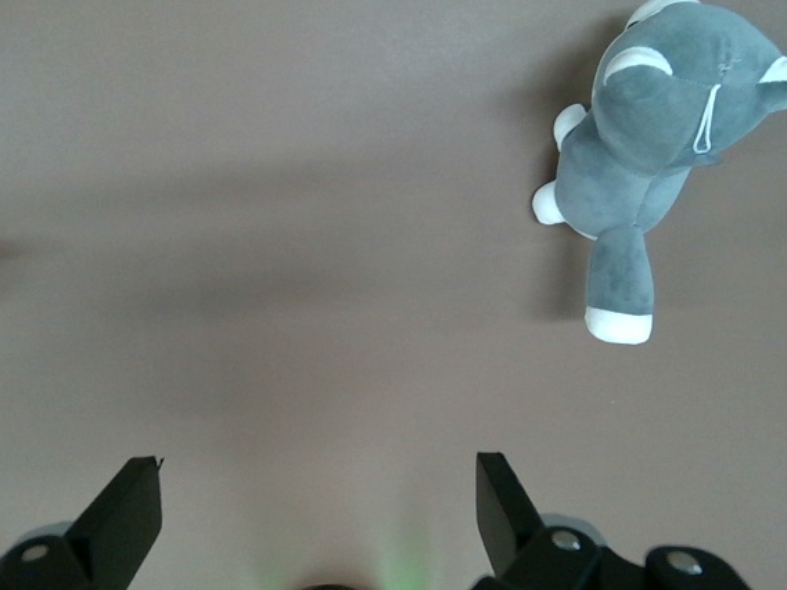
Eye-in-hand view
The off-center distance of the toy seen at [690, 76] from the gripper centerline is 9 inches to the right.
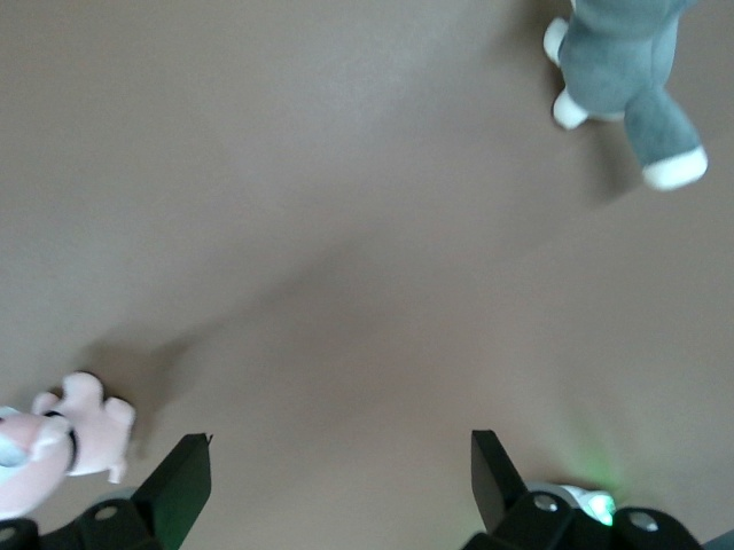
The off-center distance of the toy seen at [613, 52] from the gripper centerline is 9 inches to the right.
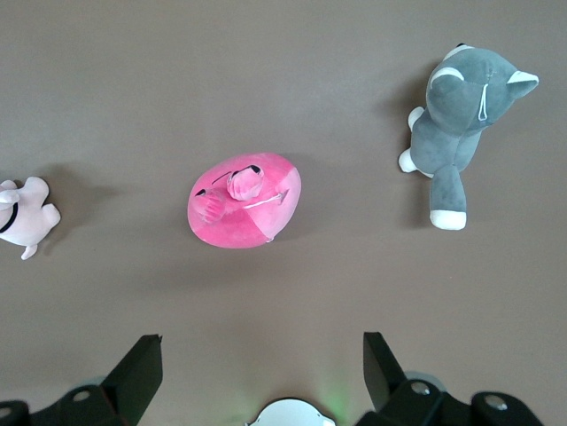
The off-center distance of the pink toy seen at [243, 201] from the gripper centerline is 2 inches to the left.
